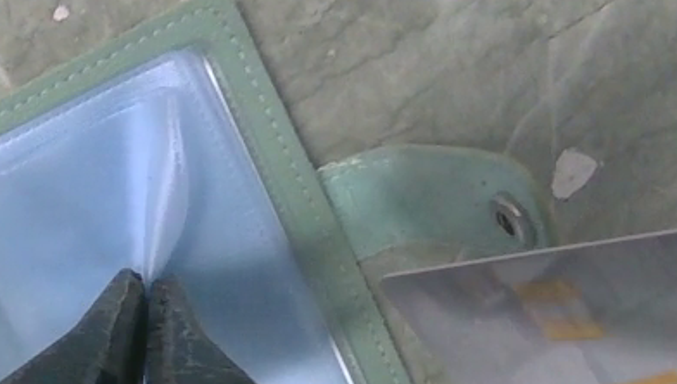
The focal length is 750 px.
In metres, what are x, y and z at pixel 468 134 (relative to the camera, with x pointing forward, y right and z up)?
(0.160, 0.025, 0.012)

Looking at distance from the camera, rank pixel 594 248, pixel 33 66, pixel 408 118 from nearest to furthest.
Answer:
pixel 594 248, pixel 33 66, pixel 408 118

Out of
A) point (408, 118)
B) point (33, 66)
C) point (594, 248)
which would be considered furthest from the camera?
point (408, 118)

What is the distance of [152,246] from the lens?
0.147 meters

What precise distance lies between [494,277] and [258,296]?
59mm

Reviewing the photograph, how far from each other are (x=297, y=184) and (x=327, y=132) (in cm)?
1.2

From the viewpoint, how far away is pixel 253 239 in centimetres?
15.2

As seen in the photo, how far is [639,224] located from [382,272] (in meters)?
0.056

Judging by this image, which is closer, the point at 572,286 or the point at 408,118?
the point at 572,286

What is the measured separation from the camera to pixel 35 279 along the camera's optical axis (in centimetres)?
14.1

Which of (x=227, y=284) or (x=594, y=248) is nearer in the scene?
(x=594, y=248)

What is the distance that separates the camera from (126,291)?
124 mm

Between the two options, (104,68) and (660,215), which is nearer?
(104,68)

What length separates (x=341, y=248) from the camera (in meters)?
0.157

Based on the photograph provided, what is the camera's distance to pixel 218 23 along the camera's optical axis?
141mm

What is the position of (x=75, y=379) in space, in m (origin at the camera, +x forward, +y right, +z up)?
(0.085, -0.031, -0.023)

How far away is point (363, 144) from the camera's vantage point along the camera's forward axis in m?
0.155

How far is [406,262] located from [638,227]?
50 millimetres

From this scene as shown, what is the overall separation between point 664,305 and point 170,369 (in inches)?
2.40

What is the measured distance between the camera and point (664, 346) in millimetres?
105

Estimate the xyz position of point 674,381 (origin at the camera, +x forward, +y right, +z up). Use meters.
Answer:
(0.109, 0.043, -0.025)

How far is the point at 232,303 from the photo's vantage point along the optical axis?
155 millimetres

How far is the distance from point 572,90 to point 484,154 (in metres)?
0.021
